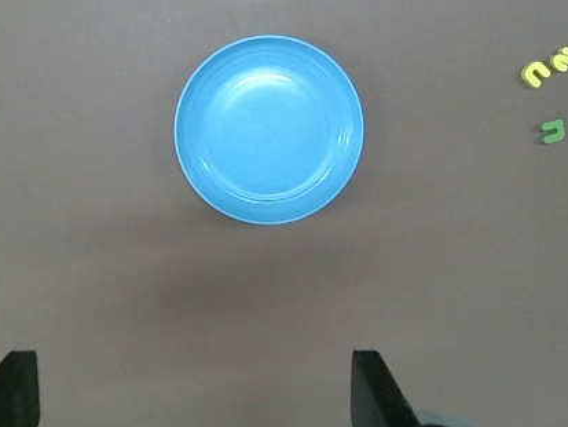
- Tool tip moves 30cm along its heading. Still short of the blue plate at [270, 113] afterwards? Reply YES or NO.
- YES.
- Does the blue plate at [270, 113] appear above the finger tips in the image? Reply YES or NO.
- YES.
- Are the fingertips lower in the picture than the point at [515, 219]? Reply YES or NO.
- YES.
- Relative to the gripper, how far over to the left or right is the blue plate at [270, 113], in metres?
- From here, 0.053m to the right.
